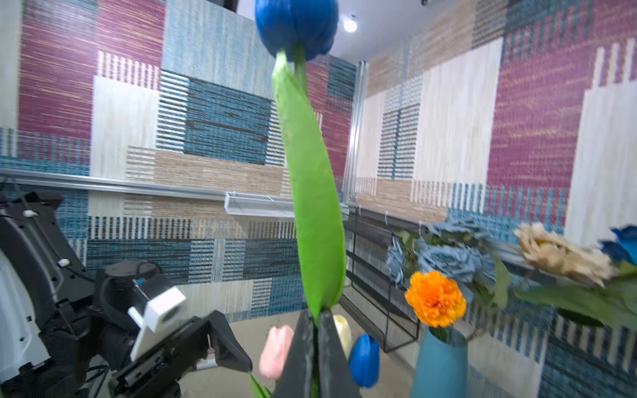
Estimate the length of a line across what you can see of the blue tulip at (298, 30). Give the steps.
True span ≈ 3.4 cm
Edge pixels: (258, 30), (336, 30)
Span in the image = 336 − 258 = 78 px
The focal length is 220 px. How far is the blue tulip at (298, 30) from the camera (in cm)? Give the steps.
Distance from the camera = focal length × true span / span in the image = 220 × 3.4 / 78 = 9.6 cm
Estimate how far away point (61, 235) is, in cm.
36.1
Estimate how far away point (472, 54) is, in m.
0.538
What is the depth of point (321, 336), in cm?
7.7
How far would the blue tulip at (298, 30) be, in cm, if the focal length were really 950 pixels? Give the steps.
Distance from the camera = focal length × true span / span in the image = 950 × 3.4 / 78 = 41.4 cm
